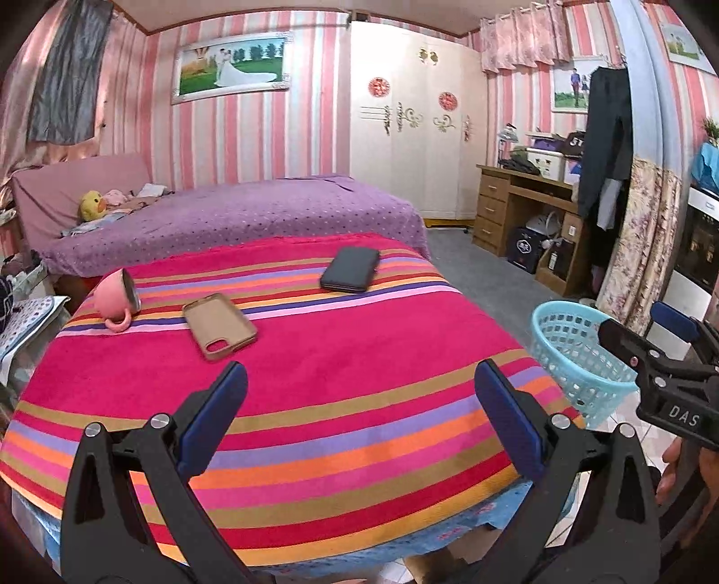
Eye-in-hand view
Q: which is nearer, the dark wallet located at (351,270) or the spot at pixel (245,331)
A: The spot at pixel (245,331)
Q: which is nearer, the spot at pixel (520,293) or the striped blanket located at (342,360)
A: The striped blanket located at (342,360)
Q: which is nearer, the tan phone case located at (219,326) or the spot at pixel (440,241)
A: The tan phone case located at (219,326)
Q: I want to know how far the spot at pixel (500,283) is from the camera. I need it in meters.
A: 1.66 meters
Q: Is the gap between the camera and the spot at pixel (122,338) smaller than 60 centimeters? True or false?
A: True
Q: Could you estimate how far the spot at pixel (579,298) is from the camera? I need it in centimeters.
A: 145 centimeters
